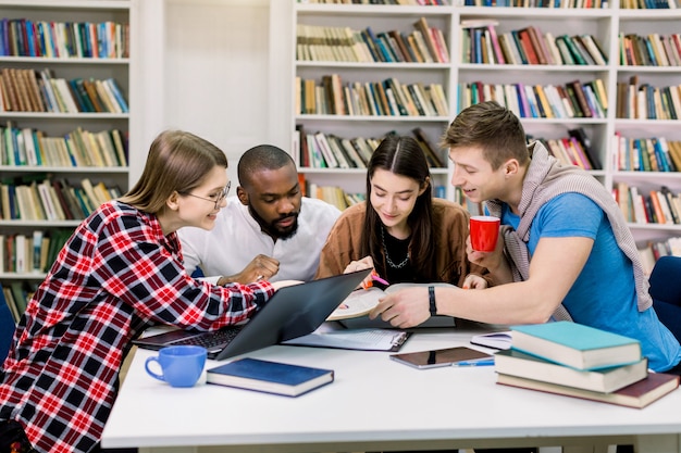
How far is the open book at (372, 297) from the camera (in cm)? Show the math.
Edge pixels: (326, 320), (444, 283)
Actual size ≈ 32.7 cm
Apparent size = sqrt((444 - 326)^2 + (320 - 283)^2) = 124 px
Focal length ≈ 800 px
Distance from the camera = focal length * actual size / apparent size = 800 * 32.7 / 124 = 211.0 cm
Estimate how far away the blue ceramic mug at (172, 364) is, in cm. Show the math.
Edge pixels: (144, 366), (204, 366)
Actual size ≈ 11.3 cm
Apparent size = 204 - 144 = 60 px
Distance from the camera = focal length * actual size / apparent size = 800 * 11.3 / 60 = 150.7 cm
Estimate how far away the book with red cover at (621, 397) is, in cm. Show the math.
Edge pixels: (498, 384), (679, 384)
Actual size ≈ 33.2 cm
Apparent size = 679 - 498 = 181 px
Distance from the camera = focal length * actual size / apparent size = 800 * 33.2 / 181 = 146.7 cm
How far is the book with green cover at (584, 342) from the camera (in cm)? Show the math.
Edge pixels: (511, 327), (639, 361)
Actual size ≈ 24.2 cm
Apparent size = sqrt((639 - 511)^2 + (361 - 327)^2) = 132 px
Distance from the camera = focal length * actual size / apparent size = 800 * 24.2 / 132 = 146.7 cm
